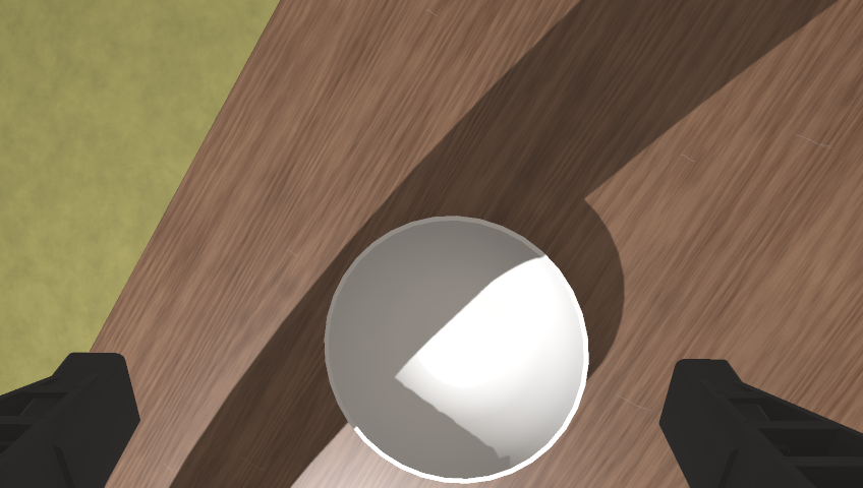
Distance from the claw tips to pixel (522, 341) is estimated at 309 mm.
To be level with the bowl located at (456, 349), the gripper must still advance 252 mm.
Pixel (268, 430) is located 385 mm from the end effector's fingertips.
